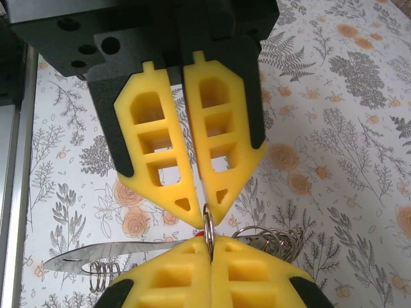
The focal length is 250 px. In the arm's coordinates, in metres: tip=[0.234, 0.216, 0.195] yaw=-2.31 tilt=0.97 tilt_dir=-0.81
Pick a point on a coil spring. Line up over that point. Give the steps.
Coil spring: pixel (103, 274)
Where the gripper would land: (193, 281)
Error right in the image ≈ -0.090 m
Error up in the image ≈ 0.008 m
Image right, in the arm's axes = (cos(yaw), sin(yaw)) = (cos(-2.31), sin(-2.31)) = (-0.674, -0.739)
Image up, in the arm's axes = (-sin(yaw), cos(yaw)) = (0.739, -0.674)
Move = error right × image right + error up × image up = -0.090 × (-0.674, -0.739) + 0.008 × (0.739, -0.674) = (0.067, 0.061) m
Target = tip + move = (0.234, 0.216) + (0.067, 0.061) = (0.301, 0.277) m
Length of the move = √(0.067² + 0.061²) = 0.091 m
Lined up already (within 0.02 m)? 0.091 ≥ 0.02, so no
